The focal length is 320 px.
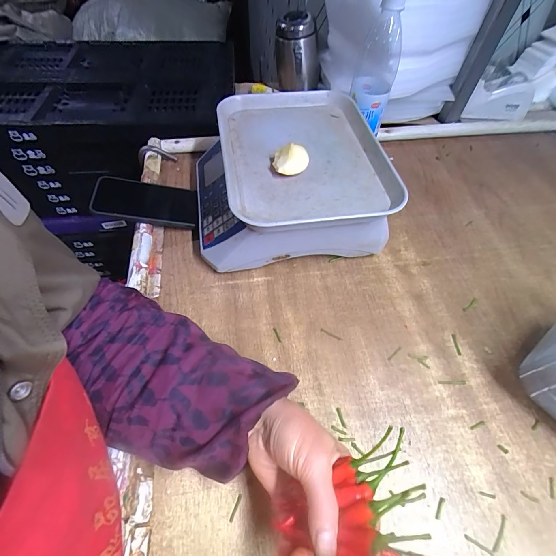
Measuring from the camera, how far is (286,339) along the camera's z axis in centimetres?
39.3

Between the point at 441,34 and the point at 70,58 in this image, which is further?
the point at 70,58

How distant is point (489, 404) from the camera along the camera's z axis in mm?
359

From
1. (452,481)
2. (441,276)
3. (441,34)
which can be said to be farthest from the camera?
(441,34)

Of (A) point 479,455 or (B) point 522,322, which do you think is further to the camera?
(B) point 522,322

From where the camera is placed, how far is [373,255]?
45.9cm

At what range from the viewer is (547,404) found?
1.100 feet

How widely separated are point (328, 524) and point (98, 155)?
0.732m

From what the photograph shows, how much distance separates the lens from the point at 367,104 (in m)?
0.514

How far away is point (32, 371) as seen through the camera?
0.530 feet

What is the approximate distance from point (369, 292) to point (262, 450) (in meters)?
0.252

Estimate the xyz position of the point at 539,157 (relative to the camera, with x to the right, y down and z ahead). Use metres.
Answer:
(0.530, -0.245, 0.645)

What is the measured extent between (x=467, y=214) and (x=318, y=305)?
319 millimetres

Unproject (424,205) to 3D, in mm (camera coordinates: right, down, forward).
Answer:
(245, -121, 535)

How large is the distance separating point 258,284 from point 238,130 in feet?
0.784

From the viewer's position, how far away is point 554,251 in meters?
0.491

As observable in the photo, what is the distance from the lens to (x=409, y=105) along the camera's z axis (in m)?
0.643

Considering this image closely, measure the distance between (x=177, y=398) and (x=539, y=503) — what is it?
0.359 meters

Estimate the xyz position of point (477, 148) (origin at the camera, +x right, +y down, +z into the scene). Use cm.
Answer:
(40.8, -26.5, 65.1)

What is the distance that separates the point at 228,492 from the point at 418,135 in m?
0.692

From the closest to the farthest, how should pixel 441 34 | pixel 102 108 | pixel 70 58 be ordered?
pixel 441 34 < pixel 102 108 < pixel 70 58

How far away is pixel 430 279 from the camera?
17.86 inches

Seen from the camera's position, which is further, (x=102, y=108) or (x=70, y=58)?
(x=70, y=58)
